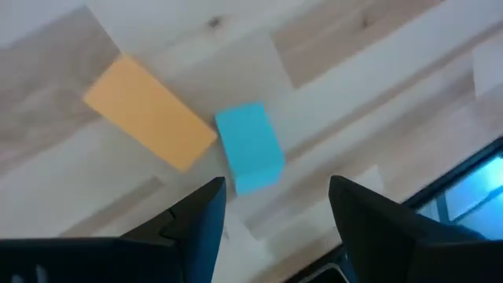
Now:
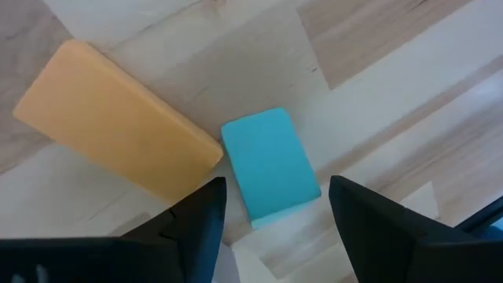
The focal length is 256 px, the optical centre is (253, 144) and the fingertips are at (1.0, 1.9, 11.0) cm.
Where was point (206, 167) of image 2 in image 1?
[204, 146]
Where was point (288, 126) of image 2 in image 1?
[262, 115]
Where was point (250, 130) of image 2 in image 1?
[235, 118]
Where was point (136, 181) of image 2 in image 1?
[155, 151]
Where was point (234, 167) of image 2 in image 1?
[224, 145]
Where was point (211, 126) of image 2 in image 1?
[207, 114]
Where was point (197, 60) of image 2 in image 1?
[198, 67]
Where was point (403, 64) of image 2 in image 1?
[350, 72]
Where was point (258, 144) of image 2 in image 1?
[241, 127]
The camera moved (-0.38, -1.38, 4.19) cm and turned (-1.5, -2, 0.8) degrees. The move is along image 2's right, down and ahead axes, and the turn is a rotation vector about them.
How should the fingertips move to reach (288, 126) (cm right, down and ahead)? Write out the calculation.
Match in image 1: (262, 115)
Lens distortion: small
With the camera's turn undone = (262, 115) rotated by (1.5, 2, -0.8) degrees = (271, 108)
Parallax in y = 108 - 126 = -18 px
Pixels from centre = 108 - 144 = -36 px
Depth = (focal length × move down - pixels from centre × move ahead) / parallax = (256 × (-1.38) - (-36) × 4.19) / (-18) = (-353.28 - (-150.84)) / (-18) = -202.44 / (-18) = 11.2 cm
Right of the camera = (x - centre x) × depth / focal length = (288 - 253) × 11.2 / 256 = 1.5 cm
Down from the camera = (y - centre y) × depth / focal length = (126 - 144) × 11.2 / 256 = -0.8 cm
From the fingertips = (right, down, depth) - fingertips = (1.5, -0.8, 11.2) - (1.0, 1.9, 11.0) = (0.5, -2.7, 0.2) cm
Is that point where the fingertips would close? no
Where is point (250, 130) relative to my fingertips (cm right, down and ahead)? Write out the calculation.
Match in image 1: (235, 118)
Lens distortion: small
With the camera's turn undone = (235, 118) rotated by (1.5, 2, -0.8) degrees = (244, 111)
Parallax in y = 111 - 130 = -19 px
Pixels from centre = 111 - 144 = -33 px
Depth = (focal length × move down - pixels from centre × move ahead) / parallax = (256 × (-1.38) - (-33) × 4.19) / (-19) = (-353.28 - (-138.27)) / (-19) = -215.01 / (-19) = 11.3 cm
Right of the camera = (x - centre x) × depth / focal length = (250 - 253) × 11.3 / 256 = -0.1 cm
Down from the camera = (y - centre y) × depth / focal length = (130 - 144) × 11.3 / 256 = -0.6 cm
From the fingertips = (right, down, depth) - fingertips = (-0.1, -0.6, 11.3) - (1.0, 1.9, 11.0) = (-1.1, -2.5, 0.3) cm
Is that point where the fingertips would close? no
